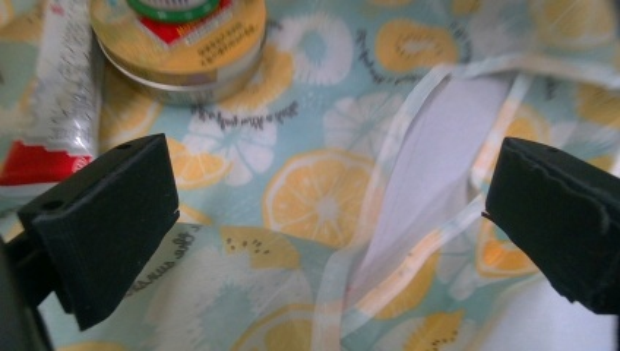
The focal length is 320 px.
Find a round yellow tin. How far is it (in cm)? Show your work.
Location: (182, 44)
Edges: (103, 50), (261, 50)
Apparent span = 261 - 103 = 158 px
Physical span ≈ 6.1 cm
Distance = focal length · physical span / apparent span = 320 · 6.1 / 158 = 12.4 cm
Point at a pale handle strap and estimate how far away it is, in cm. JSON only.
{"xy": [391, 155], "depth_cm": 14.3}
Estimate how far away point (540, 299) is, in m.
0.134
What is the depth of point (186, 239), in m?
0.096
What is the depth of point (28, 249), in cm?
5.4
